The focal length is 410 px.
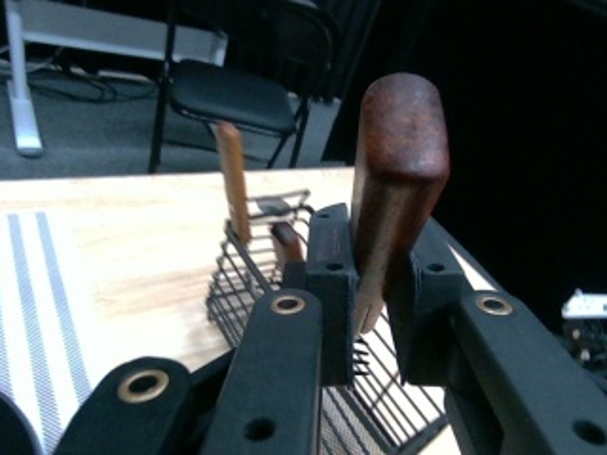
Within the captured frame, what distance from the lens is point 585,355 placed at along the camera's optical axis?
38.0cm

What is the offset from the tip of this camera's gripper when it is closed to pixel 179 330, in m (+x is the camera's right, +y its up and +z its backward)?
(-0.127, -0.085, -0.263)

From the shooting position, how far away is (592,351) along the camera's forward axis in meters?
0.375

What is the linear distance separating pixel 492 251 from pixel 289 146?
0.983 m

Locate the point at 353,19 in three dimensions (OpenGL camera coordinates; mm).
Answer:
(282, 1154, -2264)

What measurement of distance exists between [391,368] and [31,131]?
1.524 meters

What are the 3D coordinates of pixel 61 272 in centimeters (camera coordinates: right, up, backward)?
(-21.9, -4.1, -38.6)

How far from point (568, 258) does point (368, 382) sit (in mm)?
897

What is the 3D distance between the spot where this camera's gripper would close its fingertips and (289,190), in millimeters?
507

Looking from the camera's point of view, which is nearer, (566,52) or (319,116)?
(566,52)

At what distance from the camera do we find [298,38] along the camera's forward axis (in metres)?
1.058

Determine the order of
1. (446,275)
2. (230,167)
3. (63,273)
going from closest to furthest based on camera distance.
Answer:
(446,275) < (230,167) < (63,273)

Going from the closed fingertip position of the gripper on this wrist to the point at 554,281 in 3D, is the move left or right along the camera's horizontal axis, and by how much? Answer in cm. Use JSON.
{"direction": "right", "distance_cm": 65.5}

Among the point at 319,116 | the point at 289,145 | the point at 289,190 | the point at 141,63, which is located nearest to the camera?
the point at 289,190

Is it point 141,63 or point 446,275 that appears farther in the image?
point 141,63

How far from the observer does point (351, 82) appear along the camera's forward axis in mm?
1540

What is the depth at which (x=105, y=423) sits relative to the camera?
51mm

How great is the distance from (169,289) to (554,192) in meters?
1.027

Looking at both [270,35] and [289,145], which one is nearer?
[270,35]

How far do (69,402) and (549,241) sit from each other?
1.127 metres

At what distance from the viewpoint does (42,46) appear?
180.4 cm

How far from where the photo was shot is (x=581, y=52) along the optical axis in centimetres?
96.3

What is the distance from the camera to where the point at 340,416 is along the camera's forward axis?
0.355 meters

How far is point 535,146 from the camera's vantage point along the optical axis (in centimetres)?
108.5

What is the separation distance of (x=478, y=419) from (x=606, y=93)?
114.3 centimetres

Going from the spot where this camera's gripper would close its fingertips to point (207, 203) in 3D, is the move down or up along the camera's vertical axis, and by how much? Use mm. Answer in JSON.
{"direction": "up", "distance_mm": 38}

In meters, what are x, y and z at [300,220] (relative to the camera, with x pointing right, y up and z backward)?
(-0.003, 0.009, -0.562)
